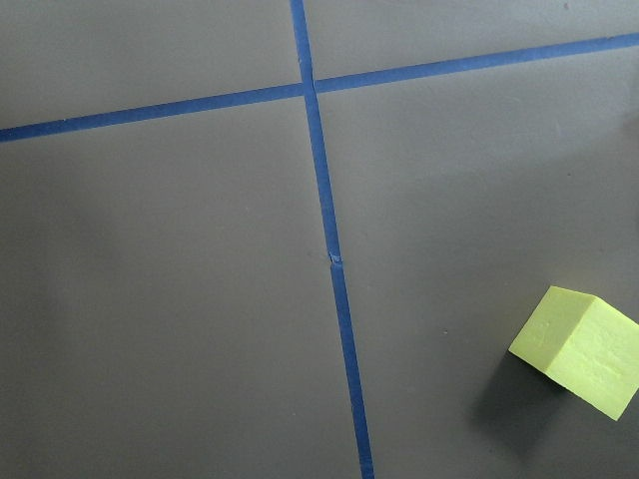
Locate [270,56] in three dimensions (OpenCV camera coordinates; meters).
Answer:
(-0.038, -0.141, 0.352)

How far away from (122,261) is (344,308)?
0.573 ft

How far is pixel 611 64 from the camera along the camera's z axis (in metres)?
0.355

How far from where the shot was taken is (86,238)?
0.355m

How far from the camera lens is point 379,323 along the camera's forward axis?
1.184 ft

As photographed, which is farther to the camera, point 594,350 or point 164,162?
point 164,162

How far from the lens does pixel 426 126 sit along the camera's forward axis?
0.355 meters

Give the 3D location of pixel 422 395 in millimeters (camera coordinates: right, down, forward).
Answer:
(80, 120, 363)

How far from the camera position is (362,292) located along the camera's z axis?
0.360 meters

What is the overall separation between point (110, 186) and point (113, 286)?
0.253 ft

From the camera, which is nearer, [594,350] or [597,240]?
[594,350]

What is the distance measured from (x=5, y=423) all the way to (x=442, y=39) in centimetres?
45.0

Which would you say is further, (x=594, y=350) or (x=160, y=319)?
(x=160, y=319)

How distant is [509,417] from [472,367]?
0.050 m

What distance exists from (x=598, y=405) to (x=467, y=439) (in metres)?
0.102

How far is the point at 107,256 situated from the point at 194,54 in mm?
168

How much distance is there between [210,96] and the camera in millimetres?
352

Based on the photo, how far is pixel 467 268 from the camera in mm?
360

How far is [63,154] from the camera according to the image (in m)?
0.352

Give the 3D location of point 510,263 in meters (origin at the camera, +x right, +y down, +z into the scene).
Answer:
(0.148, 0.017, 0.360)

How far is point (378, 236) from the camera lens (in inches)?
14.10
